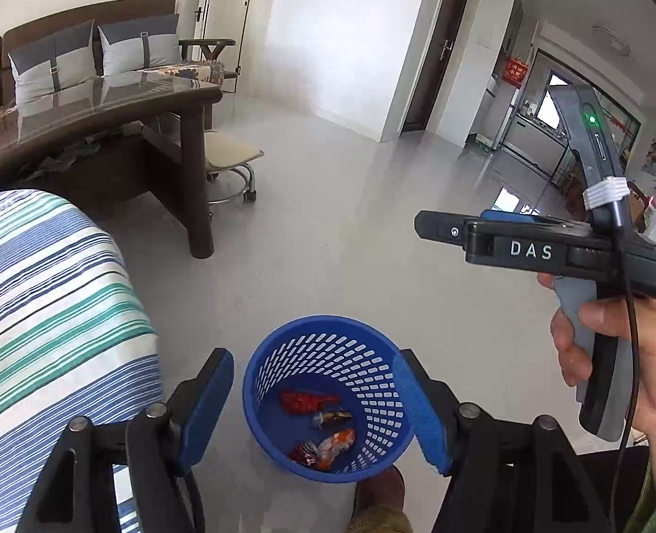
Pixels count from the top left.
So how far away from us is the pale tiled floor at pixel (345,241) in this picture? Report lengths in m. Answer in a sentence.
The range from the camera to the pale tiled floor at pixel (345,241) is 1.013 m.
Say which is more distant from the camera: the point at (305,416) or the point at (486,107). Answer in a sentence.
Comparing the point at (305,416) with the point at (486,107), the object at greater depth is the point at (486,107).
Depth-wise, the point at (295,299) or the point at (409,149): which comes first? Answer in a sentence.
Measured from the camera, the closer of the point at (295,299) and the point at (409,149) is the point at (295,299).
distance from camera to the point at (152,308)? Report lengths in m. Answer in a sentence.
From the viewpoint of this photo, the point at (152,308) is 0.631 m away.
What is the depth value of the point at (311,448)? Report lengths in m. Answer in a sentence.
The point at (311,448) sits 0.462 m from the camera.
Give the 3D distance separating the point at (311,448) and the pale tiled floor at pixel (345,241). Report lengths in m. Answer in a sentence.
distance from the point at (311,448) to the pale tiled floor at pixel (345,241) is roughly 0.702 m
